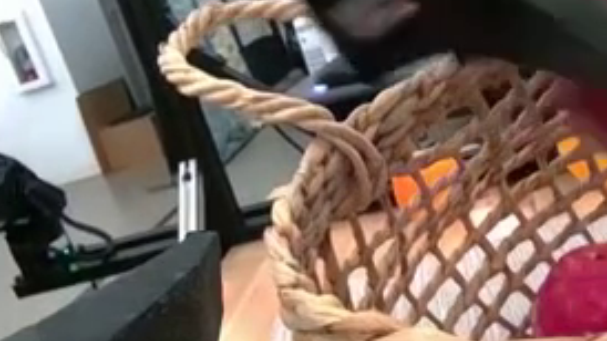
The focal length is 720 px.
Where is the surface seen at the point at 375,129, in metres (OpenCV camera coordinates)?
(0.030, -0.017, 0.297)

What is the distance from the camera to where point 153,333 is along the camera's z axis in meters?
0.08

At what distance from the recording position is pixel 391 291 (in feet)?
1.01

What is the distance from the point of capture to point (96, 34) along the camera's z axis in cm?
567.3

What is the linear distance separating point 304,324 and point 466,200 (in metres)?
0.18

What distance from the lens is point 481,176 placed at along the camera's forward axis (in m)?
0.34

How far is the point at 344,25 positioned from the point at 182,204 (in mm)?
603

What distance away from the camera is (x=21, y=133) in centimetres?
564.7

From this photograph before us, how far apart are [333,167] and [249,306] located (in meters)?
0.41

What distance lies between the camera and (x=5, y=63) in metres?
5.57

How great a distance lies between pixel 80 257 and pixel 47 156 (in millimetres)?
5031

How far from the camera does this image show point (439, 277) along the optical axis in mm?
329

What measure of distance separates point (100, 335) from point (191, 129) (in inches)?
29.51

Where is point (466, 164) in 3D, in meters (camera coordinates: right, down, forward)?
(0.077, -0.003, 0.334)

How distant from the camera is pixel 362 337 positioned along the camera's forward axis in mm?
156

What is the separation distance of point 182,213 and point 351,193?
1.799ft

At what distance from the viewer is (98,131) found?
18.043 ft

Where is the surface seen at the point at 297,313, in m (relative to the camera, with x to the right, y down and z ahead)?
(-0.001, 0.034, 0.178)
